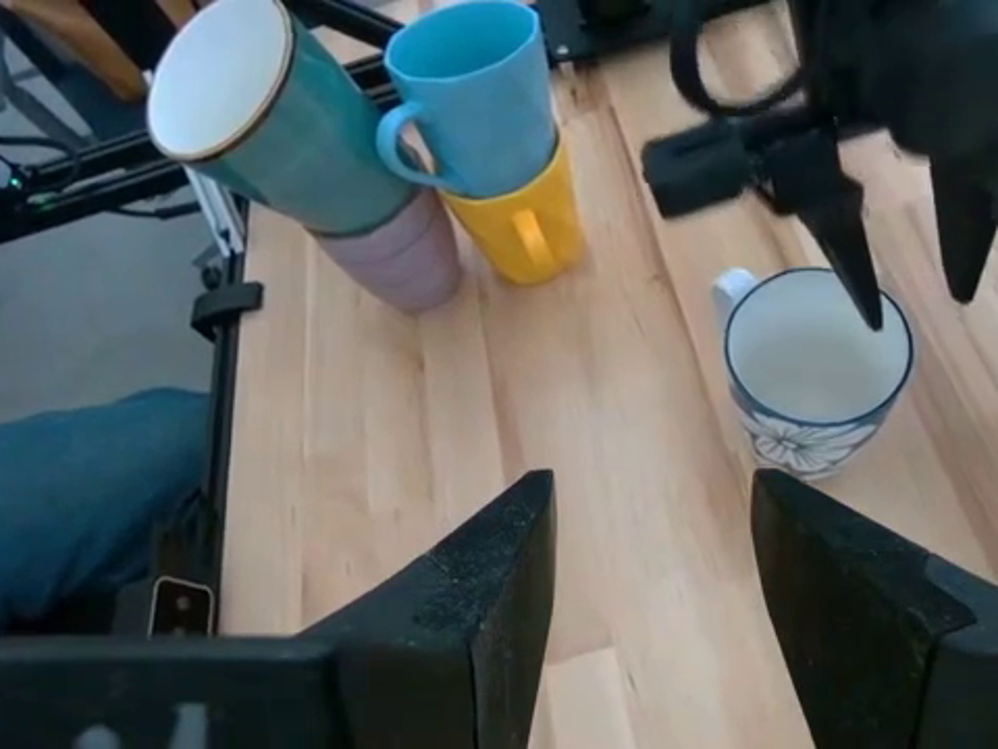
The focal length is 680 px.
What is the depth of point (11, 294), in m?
1.942
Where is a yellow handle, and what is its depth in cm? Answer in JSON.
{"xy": [527, 221], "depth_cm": 41.6}
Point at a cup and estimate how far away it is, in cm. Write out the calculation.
Location: (504, 100)
Opposite edges: (402, 98), (549, 98)
Apparent span = 549 − 402 = 147 px
Physical span ≈ 8.3 cm
Distance from the camera = focal length × physical span / apparent span = 680 × 8.3 / 147 = 38.4 cm
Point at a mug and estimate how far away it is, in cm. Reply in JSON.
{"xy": [263, 117], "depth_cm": 31.3}
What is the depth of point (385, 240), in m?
0.419
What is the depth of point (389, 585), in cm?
6.8
